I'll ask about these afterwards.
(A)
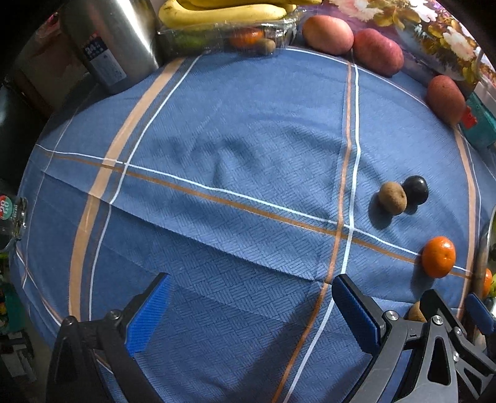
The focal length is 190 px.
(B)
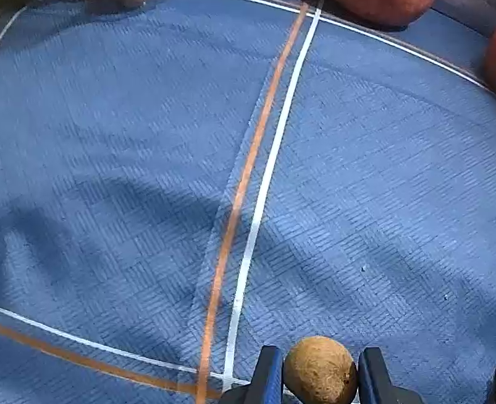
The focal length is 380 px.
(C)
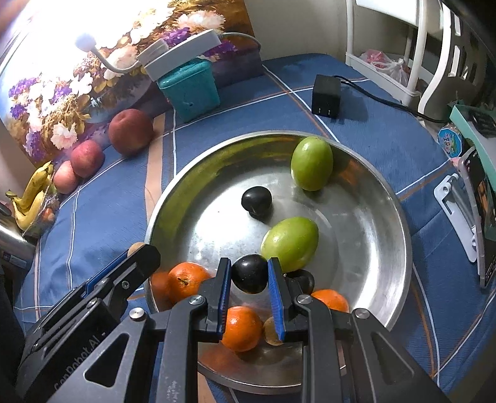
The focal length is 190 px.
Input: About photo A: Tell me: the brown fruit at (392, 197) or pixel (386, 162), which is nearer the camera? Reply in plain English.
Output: Between the brown fruit at (392, 197) and pixel (386, 162), the one more in the foreground is the brown fruit at (392, 197).
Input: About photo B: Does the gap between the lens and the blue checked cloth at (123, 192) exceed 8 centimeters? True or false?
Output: true
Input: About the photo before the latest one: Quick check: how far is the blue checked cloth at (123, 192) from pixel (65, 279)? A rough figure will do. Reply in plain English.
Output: The real-world distance between the blue checked cloth at (123, 192) and pixel (65, 279) is approximately 5 centimeters.
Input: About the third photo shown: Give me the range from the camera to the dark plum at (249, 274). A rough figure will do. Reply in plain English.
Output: The camera sees the dark plum at (249, 274) at a depth of 11 centimeters.
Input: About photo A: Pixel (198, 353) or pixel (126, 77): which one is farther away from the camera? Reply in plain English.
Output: Between pixel (198, 353) and pixel (126, 77), the greater distance from the camera belongs to pixel (126, 77).
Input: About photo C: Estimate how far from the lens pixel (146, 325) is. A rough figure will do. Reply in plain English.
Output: Pixel (146, 325) appears at a camera distance of 6 centimeters.
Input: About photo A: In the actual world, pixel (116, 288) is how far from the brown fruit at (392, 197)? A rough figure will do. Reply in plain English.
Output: The direct distance between pixel (116, 288) and the brown fruit at (392, 197) works out to 24 centimeters.
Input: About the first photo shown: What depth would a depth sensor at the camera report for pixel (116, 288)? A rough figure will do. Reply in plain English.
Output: Pixel (116, 288) appears at a camera distance of 13 centimeters.
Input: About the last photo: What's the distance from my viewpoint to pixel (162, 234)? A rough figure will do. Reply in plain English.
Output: The depth of pixel (162, 234) is 17 centimeters.
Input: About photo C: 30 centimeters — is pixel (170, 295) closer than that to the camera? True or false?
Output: true
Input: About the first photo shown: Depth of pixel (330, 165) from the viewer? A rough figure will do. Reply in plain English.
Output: The distance from the camera to pixel (330, 165) is 14 centimeters.
